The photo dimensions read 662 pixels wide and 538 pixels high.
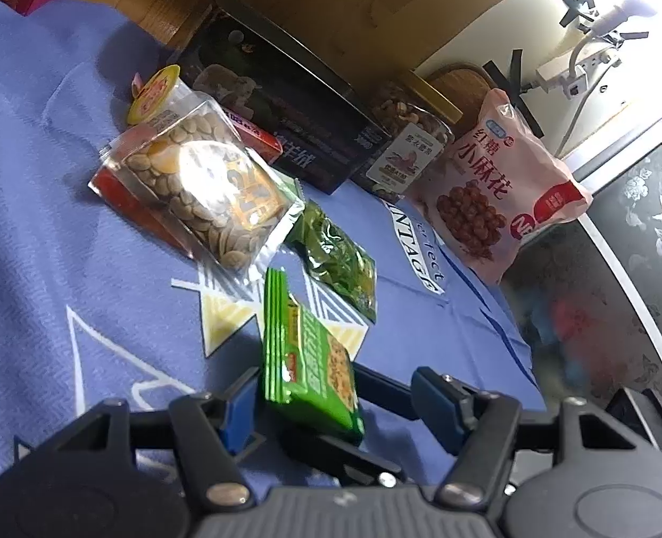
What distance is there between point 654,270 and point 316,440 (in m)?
0.744

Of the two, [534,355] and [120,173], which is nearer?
[120,173]

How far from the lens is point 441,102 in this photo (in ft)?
1.398

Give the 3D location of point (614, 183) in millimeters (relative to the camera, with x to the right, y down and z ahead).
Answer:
(581, -184, 652)

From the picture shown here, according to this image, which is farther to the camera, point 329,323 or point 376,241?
point 376,241

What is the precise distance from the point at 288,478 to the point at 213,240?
0.397 ft

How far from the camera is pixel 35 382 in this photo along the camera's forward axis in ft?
0.322

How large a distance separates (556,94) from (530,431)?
66.0 centimetres

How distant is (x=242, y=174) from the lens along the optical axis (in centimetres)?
22.0

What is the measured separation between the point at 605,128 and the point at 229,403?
2.851 ft

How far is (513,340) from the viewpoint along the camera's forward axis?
0.560 metres

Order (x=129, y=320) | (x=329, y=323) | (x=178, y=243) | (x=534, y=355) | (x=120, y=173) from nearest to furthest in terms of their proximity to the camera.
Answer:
(x=129, y=320) < (x=120, y=173) < (x=178, y=243) < (x=329, y=323) < (x=534, y=355)

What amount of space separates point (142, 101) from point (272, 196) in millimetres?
105

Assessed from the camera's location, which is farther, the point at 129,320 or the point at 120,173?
the point at 120,173

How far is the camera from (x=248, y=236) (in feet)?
0.700

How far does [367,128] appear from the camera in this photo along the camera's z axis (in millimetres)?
337

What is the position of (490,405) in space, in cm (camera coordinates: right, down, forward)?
(4.1, 3.5, 9.2)

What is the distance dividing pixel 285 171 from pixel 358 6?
0.233 meters

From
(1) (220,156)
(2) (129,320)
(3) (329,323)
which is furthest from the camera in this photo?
(3) (329,323)

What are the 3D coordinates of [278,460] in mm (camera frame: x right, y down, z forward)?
(-24, 84, 159)

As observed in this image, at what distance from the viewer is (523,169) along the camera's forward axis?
0.512 meters

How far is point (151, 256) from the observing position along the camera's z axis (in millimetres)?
173

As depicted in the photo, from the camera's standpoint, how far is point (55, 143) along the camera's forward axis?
15.6cm
